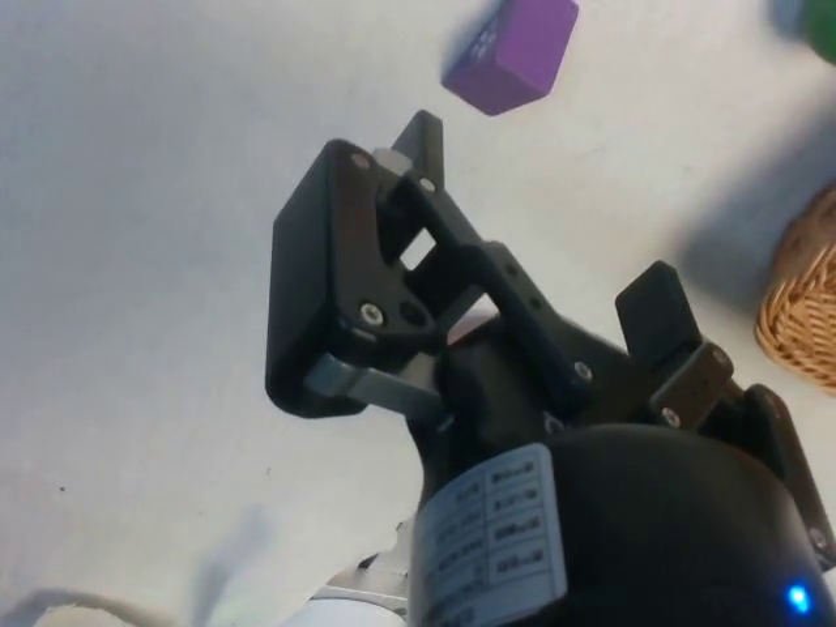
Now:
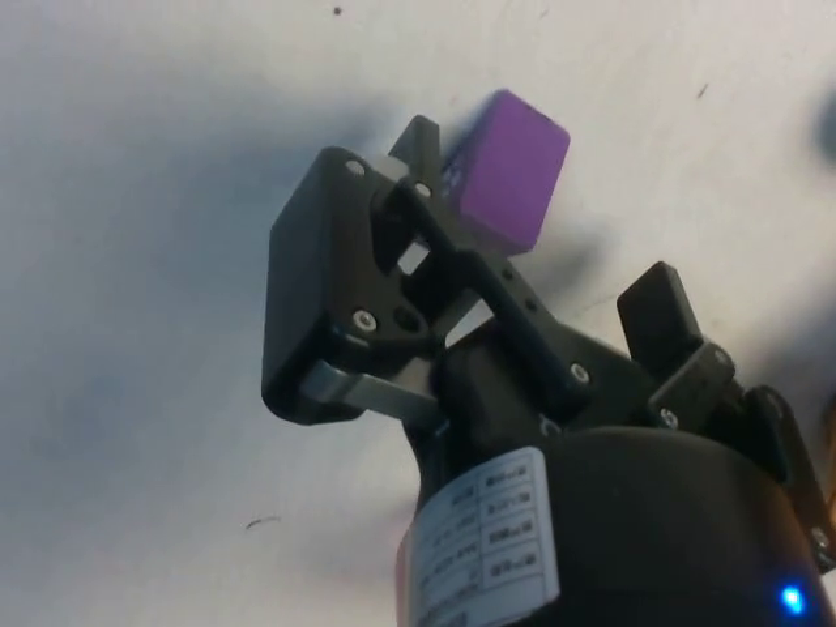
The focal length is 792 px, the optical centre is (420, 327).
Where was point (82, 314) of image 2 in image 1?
[196, 150]
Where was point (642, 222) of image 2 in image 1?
[633, 83]
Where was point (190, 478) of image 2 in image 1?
[268, 296]
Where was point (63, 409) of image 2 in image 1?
[174, 232]
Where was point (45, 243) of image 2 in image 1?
[172, 90]
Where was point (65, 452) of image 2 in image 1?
[173, 269]
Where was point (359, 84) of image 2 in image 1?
out of view
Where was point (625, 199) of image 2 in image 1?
[620, 62]
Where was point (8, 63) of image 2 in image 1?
out of view
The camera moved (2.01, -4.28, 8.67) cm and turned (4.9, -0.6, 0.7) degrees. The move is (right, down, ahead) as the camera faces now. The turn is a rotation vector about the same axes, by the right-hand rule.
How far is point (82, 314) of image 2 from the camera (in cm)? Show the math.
In image 1: (196, 150)
Lens distortion: small
With the camera's turn undone = (196, 150) rotated by (-4.9, 0.6, -0.7) degrees = (207, 223)
Shift in x = 207 - 82 = 125 px
Pixels from centre = 207 - 420 = -213 px
Depth = (focal length × move right - pixels from centre × move ahead) / shift = (792 × 2.01 - (-213) × 8.67) / 125 = (1591.92 - (-1846.71)) / 125 = 3438.63 / 125 = 27.5 cm
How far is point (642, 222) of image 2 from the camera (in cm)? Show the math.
In image 1: (633, 83)
Lens distortion: small
With the camera's turn undone = (633, 83) rotated by (-4.9, 0.6, -0.7) degrees = (635, 152)
Shift in y = 152 - 222 = -70 px
Pixels from centre = 152 - 327 = -175 px
Depth = (focal length × move down - pixels from centre × move ahead) / shift = (792 × (-4.28) - (-175) × 8.67) / (-70) = (-3389.76 - (-1517.25)) / (-70) = -1872.51 / (-70) = 26.8 cm
